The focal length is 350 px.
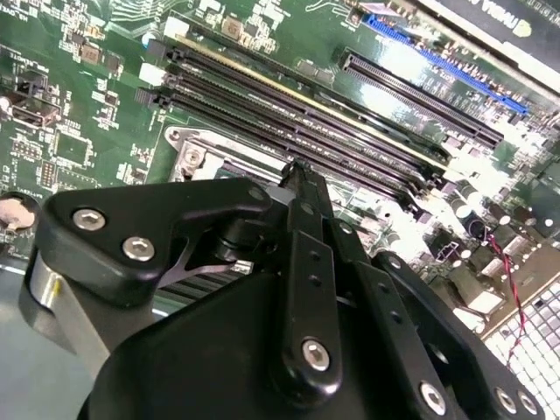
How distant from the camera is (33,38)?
0.150 m

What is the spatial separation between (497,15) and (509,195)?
0.143 meters

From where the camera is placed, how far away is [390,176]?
18.5cm

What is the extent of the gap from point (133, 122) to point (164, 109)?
2.8cm

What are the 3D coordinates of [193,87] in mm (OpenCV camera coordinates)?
(-39, -55, 158)

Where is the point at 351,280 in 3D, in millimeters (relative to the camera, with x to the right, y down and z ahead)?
(21, 21, 100)

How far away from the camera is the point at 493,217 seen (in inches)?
8.08

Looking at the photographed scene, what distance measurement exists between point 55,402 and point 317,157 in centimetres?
17.7

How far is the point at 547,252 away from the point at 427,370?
0.170 meters

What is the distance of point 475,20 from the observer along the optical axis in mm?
88

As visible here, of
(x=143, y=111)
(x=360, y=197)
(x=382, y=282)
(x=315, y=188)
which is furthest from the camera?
(x=360, y=197)

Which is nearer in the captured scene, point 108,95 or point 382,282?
point 382,282

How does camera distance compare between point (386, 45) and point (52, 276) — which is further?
point (386, 45)

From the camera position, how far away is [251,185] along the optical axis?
0.119m

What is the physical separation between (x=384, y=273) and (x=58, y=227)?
84 mm

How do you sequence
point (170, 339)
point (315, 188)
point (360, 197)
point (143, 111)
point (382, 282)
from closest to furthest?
point (170, 339) → point (382, 282) → point (315, 188) → point (143, 111) → point (360, 197)

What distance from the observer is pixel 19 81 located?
5.94 inches

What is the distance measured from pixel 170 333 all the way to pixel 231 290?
20mm

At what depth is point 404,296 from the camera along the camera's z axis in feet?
0.367

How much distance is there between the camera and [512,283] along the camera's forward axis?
0.184 metres

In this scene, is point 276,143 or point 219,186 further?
point 276,143

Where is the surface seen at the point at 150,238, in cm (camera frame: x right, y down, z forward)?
(-2.9, 0.7, 7.8)

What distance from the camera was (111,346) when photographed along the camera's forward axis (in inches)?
2.54
